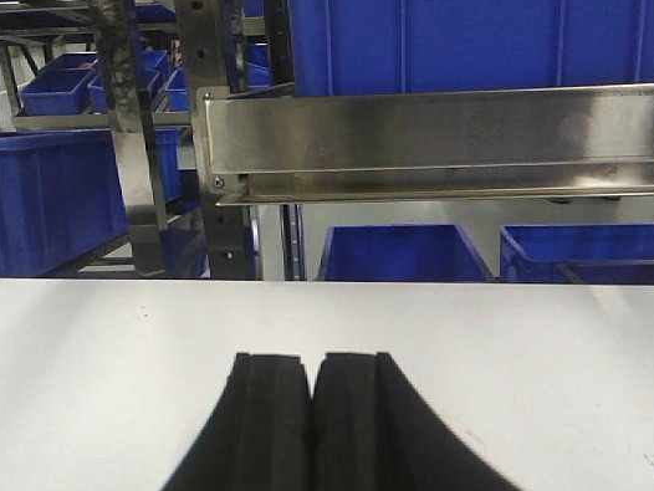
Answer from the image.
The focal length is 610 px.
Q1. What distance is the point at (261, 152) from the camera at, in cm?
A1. 57.5cm or so.

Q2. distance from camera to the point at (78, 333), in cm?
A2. Around 53.8cm.

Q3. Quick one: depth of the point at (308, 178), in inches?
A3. About 23.8in.

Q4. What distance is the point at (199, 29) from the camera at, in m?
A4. Looks like 0.656m.

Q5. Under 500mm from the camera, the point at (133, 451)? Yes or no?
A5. yes

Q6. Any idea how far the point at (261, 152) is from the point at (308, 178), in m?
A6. Looks like 0.056m.

